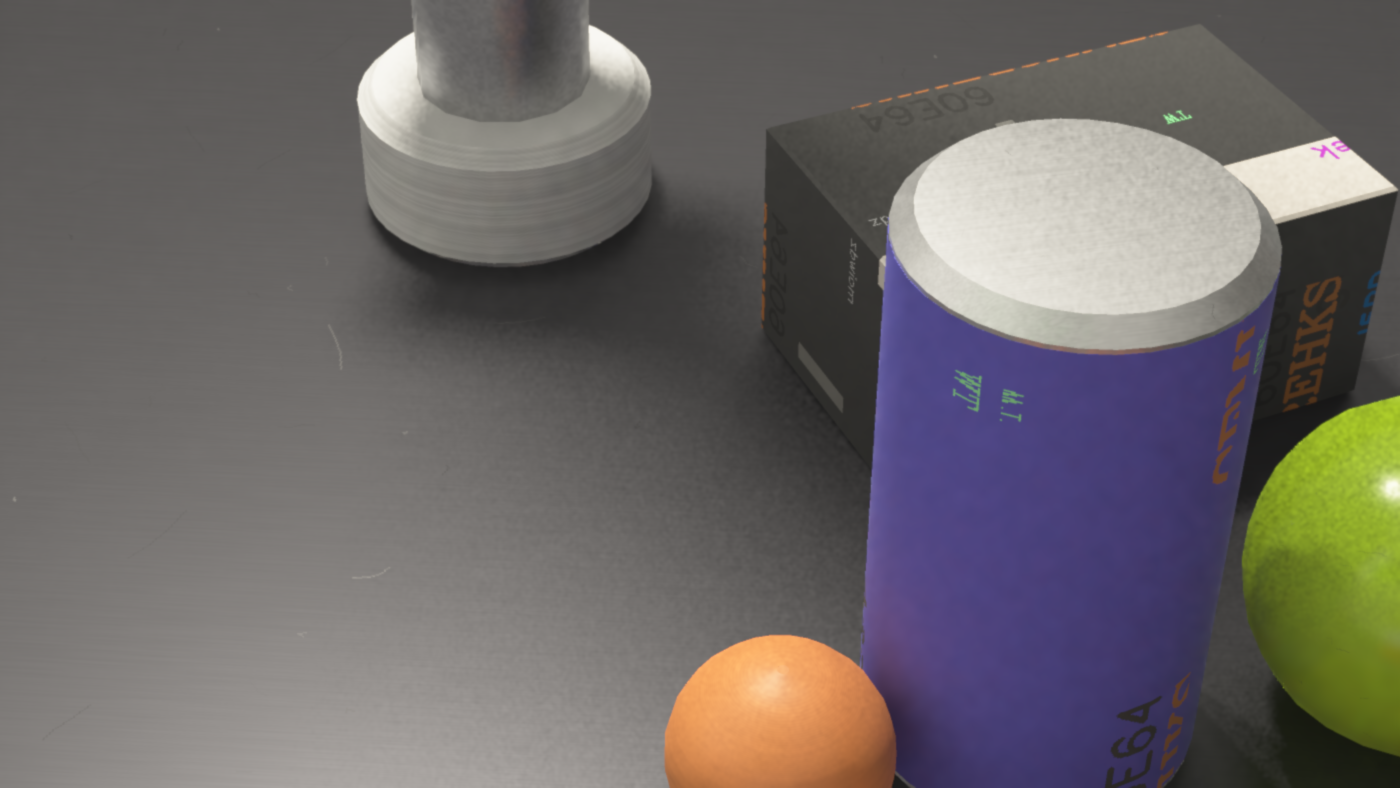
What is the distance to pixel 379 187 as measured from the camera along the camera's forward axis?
606 millimetres

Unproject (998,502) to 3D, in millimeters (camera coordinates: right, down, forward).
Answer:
(50, 18, 411)

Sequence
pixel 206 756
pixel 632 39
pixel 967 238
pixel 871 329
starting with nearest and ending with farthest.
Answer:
pixel 967 238 → pixel 206 756 → pixel 871 329 → pixel 632 39

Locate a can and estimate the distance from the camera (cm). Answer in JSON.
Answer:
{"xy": [1059, 451], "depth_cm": 40.1}

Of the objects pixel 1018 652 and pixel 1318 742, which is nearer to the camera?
pixel 1018 652

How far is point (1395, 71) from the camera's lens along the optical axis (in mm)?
680

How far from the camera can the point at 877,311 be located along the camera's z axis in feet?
1.703

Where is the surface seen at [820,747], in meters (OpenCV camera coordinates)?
(0.021, 0.062, 0.430)

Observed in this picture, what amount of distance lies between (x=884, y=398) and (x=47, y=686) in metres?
0.186

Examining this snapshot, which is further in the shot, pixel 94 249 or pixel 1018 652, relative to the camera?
pixel 94 249

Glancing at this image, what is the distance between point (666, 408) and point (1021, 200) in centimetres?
16.6

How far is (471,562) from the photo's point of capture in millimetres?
521

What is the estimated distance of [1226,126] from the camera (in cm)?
55.1

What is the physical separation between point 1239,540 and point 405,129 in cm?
22.0

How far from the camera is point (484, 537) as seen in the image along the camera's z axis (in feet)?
1.730

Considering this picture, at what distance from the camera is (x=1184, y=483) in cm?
41.0

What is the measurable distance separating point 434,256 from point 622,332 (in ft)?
0.187

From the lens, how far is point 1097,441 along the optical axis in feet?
1.308
